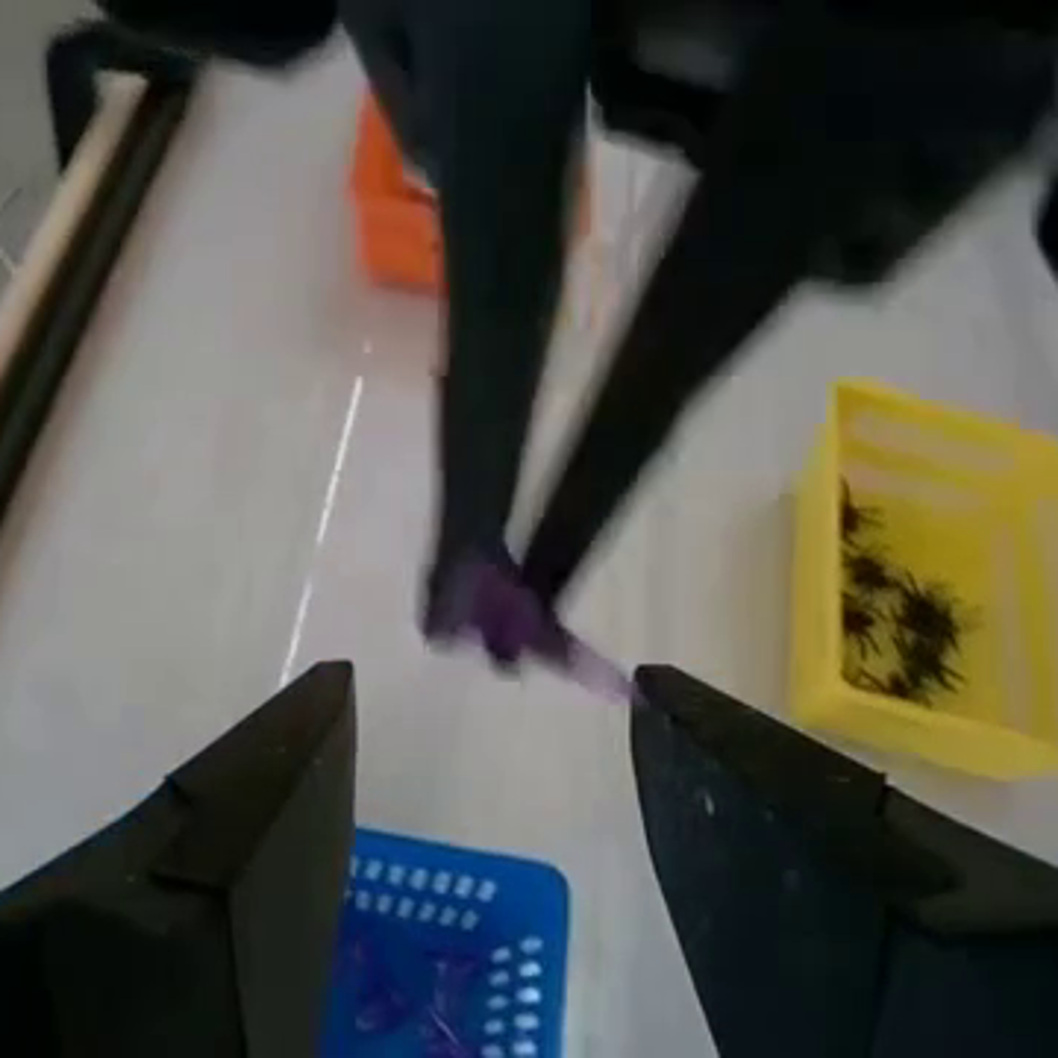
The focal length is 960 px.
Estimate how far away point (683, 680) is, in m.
0.100
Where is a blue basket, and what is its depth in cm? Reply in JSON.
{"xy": [451, 927], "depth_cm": 31.4}
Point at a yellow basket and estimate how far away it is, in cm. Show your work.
Position in the image: (974, 486)
Edges: (963, 412), (963, 768)
Span in the image = 768 − 412 = 356 px
True span ≈ 15.1 cm
Distance from the camera = focal length × true span ÷ span in the image = 960 × 15.1 ÷ 356 = 40.7 cm
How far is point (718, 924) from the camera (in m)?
0.083
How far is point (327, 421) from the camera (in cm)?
42.8
